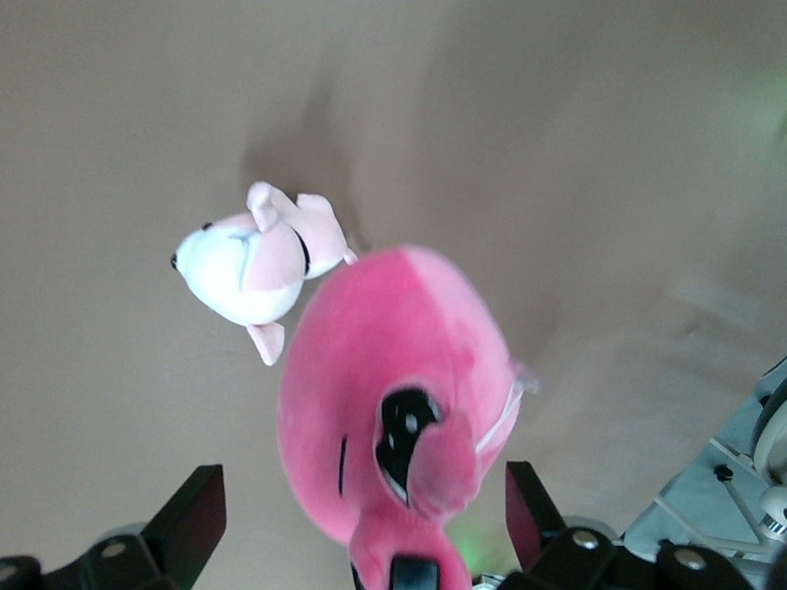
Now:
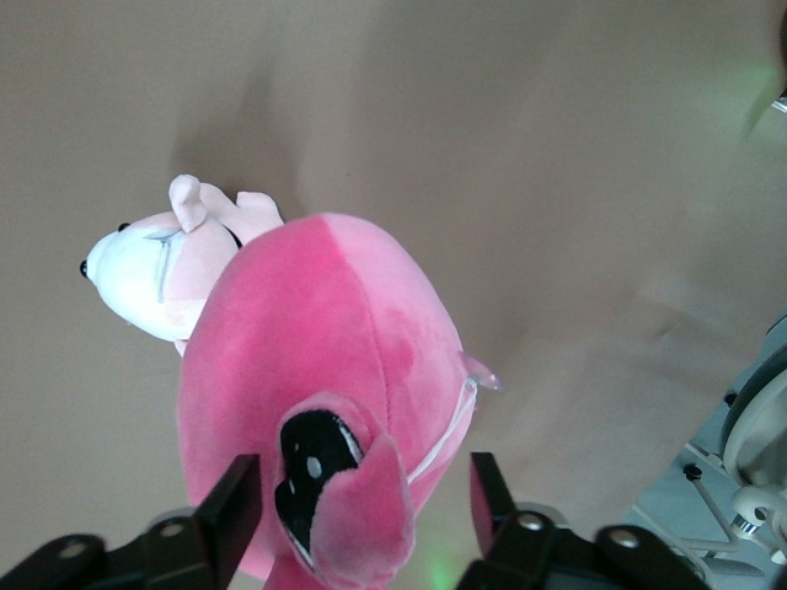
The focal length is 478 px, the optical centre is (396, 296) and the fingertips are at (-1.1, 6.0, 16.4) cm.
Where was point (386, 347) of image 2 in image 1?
[455, 350]
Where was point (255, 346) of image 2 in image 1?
[353, 345]
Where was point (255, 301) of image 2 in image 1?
[352, 312]
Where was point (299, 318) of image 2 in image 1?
[388, 326]
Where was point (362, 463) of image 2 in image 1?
[446, 422]
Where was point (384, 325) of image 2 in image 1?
[453, 334]
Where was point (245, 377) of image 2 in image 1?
[346, 368]
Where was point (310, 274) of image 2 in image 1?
[396, 293]
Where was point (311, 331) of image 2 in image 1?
[398, 335]
